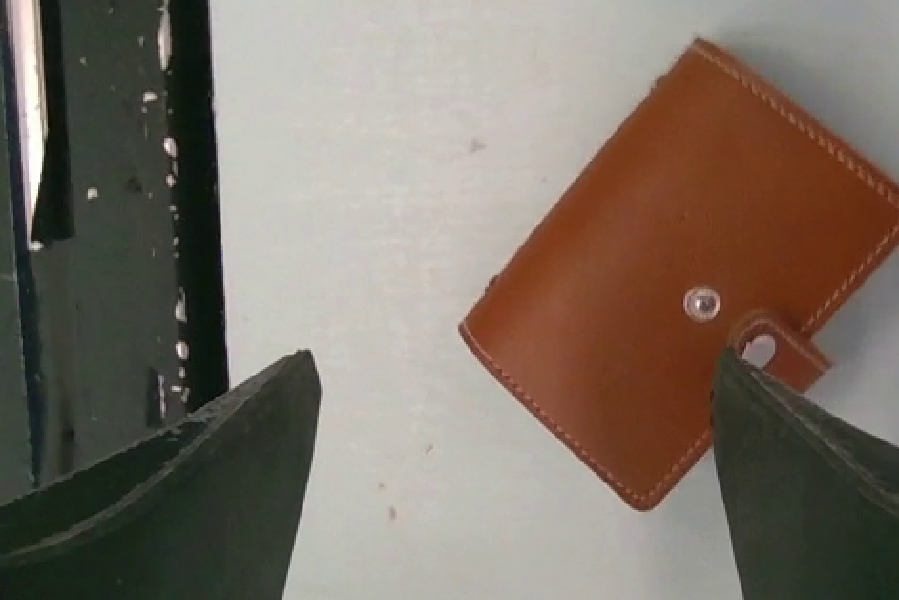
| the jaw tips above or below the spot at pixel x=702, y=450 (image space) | above |
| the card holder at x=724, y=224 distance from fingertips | 8.5cm |
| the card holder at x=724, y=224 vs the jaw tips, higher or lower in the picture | higher |
